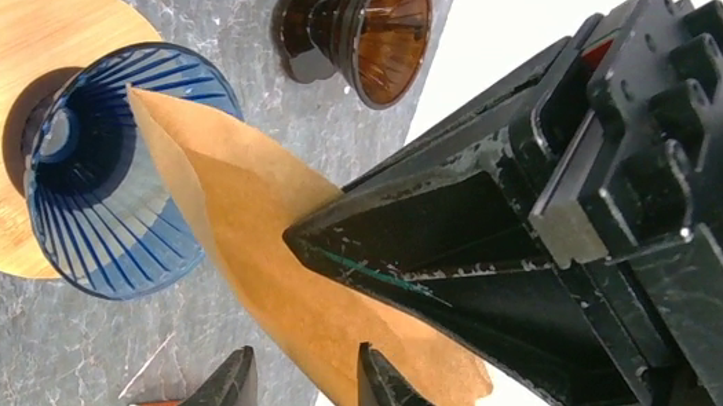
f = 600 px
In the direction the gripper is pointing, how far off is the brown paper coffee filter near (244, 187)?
The fingertips would draw level with the brown paper coffee filter near (244, 187) after a forward move of 4 centimeters.
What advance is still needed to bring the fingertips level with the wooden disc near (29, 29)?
Looking down the gripper's axis, the fingertips are behind the wooden disc near (29, 29) by 13 centimeters.
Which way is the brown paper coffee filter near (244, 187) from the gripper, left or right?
For alignment with the brown paper coffee filter near (244, 187), the direction of travel is left.
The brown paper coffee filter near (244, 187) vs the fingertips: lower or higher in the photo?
In the photo, the brown paper coffee filter near (244, 187) appears higher than the fingertips.
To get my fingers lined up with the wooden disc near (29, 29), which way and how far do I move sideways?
Lining my fingers up with the wooden disc near (29, 29) takes a sideways move of 10 centimeters left.
